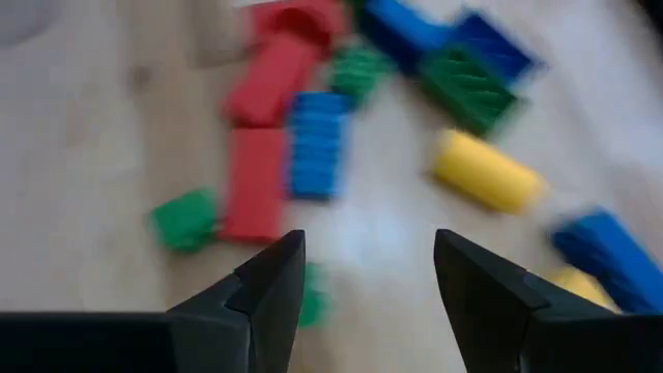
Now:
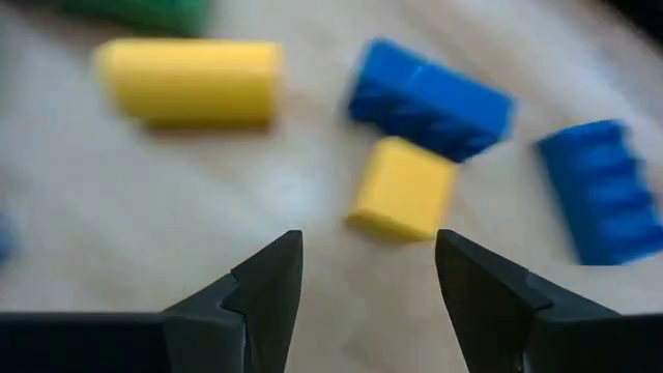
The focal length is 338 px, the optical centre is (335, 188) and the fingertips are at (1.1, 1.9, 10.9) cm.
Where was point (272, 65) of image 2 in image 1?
[533, 190]
